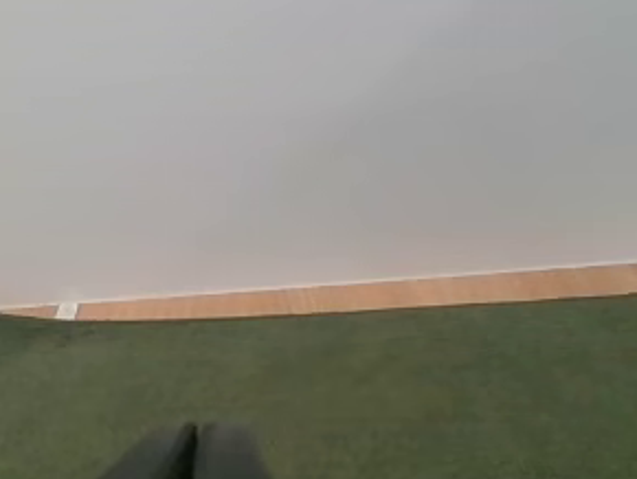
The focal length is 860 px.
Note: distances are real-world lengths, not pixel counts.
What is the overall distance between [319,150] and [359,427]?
161 mm

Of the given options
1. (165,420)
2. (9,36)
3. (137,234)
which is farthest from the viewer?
(137,234)

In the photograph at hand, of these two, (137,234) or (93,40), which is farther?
(137,234)

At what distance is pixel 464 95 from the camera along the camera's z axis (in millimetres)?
455

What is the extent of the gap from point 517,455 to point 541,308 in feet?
0.399

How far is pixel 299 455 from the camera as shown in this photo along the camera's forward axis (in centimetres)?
35.8

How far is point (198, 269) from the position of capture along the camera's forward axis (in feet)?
1.628

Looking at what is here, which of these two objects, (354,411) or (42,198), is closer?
(354,411)

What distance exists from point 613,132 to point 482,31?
0.094 metres

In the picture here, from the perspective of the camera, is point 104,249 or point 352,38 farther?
point 104,249

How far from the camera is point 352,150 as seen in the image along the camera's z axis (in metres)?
0.467

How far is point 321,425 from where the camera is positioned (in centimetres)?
37.6

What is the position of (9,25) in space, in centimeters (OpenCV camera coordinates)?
(-15.7, -10.9, 42.9)

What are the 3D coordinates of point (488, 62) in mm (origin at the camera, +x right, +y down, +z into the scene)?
(88, -92, 447)

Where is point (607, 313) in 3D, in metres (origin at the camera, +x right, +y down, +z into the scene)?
(0.150, 0.039, 0.448)

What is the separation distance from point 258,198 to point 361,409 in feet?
0.479

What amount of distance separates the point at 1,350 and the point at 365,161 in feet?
0.724

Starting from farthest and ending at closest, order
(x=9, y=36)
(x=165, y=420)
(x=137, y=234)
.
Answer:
(x=137, y=234), (x=9, y=36), (x=165, y=420)

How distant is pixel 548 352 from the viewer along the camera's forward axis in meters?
0.417

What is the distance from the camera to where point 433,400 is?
389mm

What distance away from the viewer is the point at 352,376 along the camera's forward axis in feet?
1.345

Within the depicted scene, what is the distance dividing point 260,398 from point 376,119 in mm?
162

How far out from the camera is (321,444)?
0.365m
